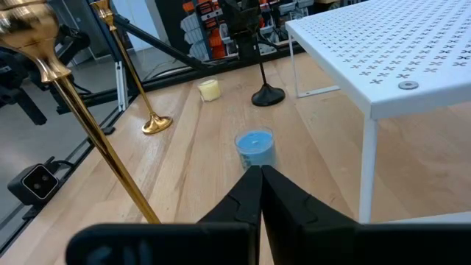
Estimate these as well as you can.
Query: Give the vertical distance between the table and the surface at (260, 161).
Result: Measured up from the table, the surface at (260, 161) is at 23 mm.
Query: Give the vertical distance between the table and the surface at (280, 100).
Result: The surface at (280, 100) is 0 mm above the table.
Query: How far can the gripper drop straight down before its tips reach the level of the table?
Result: The tool tip's height over the table is 136 mm.
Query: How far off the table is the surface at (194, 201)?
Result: Relative to the table, the height of the surface at (194, 201) is 0 mm.
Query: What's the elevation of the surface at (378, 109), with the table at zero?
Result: Relative to the table, the height of the surface at (378, 109) is 132 mm.
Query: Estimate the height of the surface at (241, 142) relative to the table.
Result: The surface at (241, 142) is 36 mm above the table.
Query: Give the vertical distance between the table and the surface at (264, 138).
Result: The surface at (264, 138) is 36 mm above the table.
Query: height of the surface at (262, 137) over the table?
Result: The surface at (262, 137) is 37 mm above the table.
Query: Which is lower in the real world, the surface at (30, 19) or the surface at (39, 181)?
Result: The one that's lower is the surface at (39, 181).
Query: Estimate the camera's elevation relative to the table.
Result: The lens's height over the table is 210 mm.
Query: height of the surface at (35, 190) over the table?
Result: Relative to the table, the height of the surface at (35, 190) is 28 mm.
